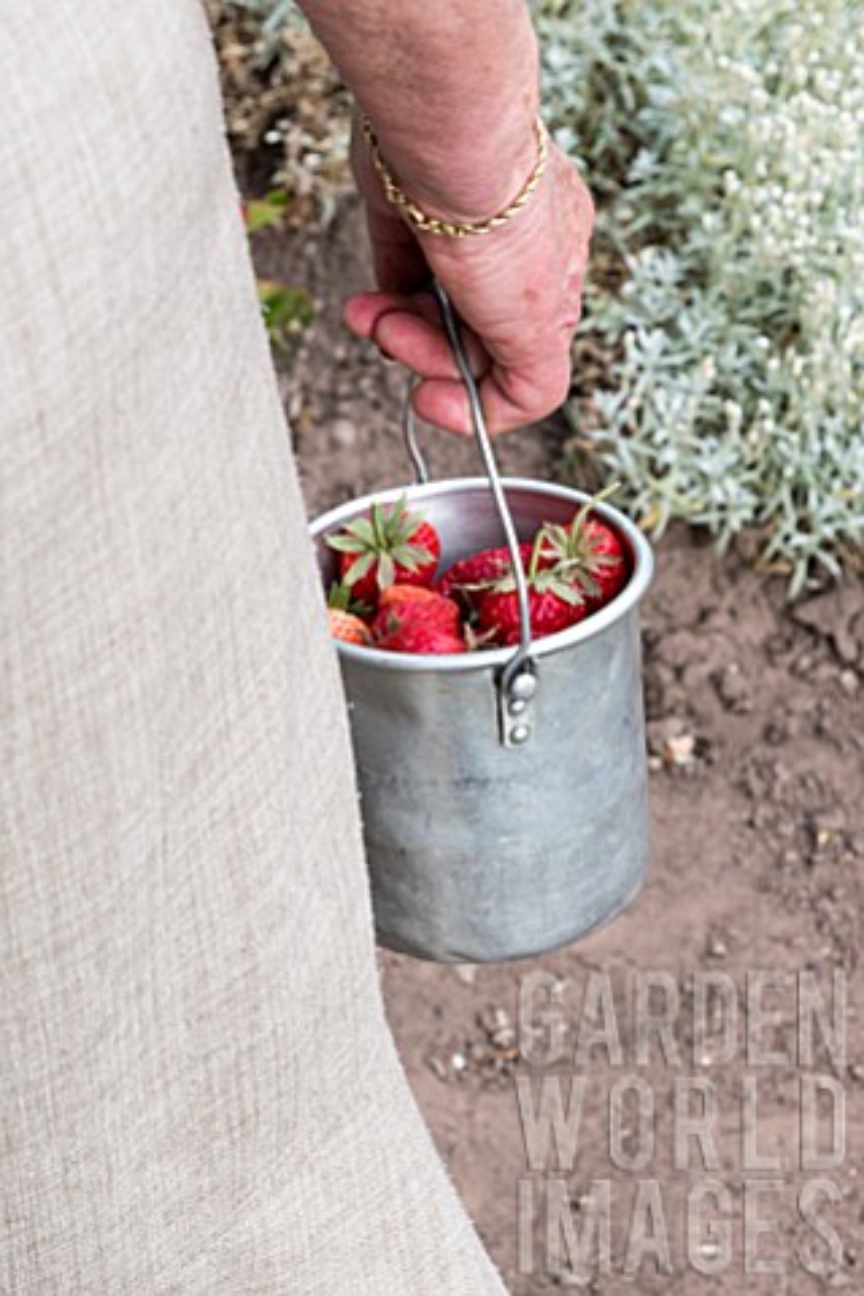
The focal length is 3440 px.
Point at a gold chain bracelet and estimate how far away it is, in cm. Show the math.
Location: (436, 222)
Edge pixels: (384, 190), (530, 195)
Apparent span = √((530 - 384)² + (195 - 190)²) = 146 px
Actual span ≈ 5.1 cm
Distance = focal length × actual span / apparent span = 3440 × 5.1 / 146 = 120.2 cm
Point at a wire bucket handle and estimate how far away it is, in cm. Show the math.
Location: (522, 660)
Edge pixels: (436, 282), (527, 741)
Apparent span = √((527 - 436)² + (741 - 282)²) = 468 px
Actual span ≈ 17.5 cm
Distance = focal length × actual span / apparent span = 3440 × 17.5 / 468 = 128.6 cm
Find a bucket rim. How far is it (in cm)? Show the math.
Location: (498, 654)
Edge pixels: (314, 538), (652, 576)
Apparent span = √((652 - 314)² + (576 - 538)²) = 340 px
Actual span ≈ 12.9 cm
Distance = focal length × actual span / apparent span = 3440 × 12.9 / 340 = 130.5 cm
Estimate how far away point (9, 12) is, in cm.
96.8
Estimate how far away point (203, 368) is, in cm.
102.4
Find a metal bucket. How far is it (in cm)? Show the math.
Location: (503, 754)
Edge pixels: (481, 430), (498, 959)
Apparent span = √((498 - 481)² + (959 - 430)²) = 529 px
Actual span ≈ 20.5 cm
Distance = focal length × actual span / apparent span = 3440 × 20.5 / 529 = 133.3 cm
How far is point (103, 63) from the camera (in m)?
0.982
